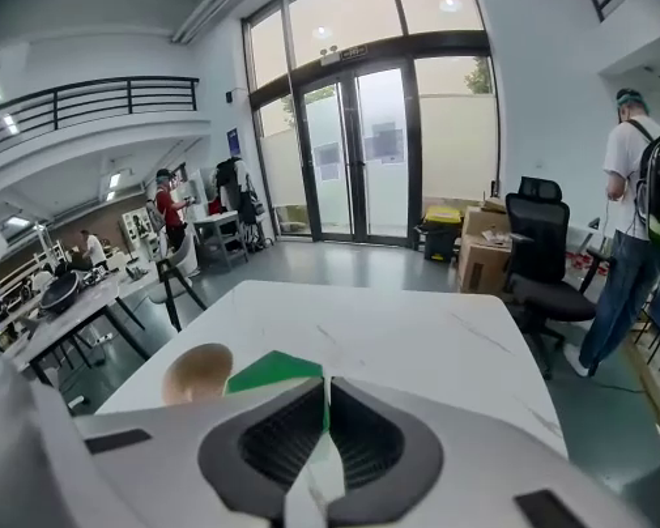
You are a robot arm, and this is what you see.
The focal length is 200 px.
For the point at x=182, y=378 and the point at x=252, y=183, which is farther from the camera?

point at x=252, y=183

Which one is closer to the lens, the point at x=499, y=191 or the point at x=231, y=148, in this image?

point at x=499, y=191

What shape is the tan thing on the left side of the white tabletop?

Rounded, like an egg

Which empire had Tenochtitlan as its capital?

The Aztec Empire

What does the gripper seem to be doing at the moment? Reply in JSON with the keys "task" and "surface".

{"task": "handling or reaching for a green object", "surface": "white marble-look table"}

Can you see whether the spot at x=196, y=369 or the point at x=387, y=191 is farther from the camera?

point at x=387, y=191

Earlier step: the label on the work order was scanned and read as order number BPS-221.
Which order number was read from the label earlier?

BPS-221

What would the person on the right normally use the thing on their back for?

Carrying belongings

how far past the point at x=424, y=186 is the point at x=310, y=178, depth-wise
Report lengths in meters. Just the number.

0.69

